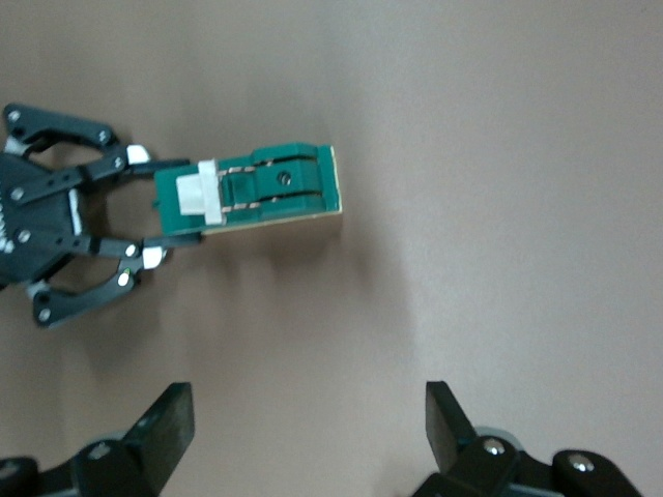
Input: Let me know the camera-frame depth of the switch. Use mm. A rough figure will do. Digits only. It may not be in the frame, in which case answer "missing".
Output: 242
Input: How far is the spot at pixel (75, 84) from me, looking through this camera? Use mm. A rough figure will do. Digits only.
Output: 297
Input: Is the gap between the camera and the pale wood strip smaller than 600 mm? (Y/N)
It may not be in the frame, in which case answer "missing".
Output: missing
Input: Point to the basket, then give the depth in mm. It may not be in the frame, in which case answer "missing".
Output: missing
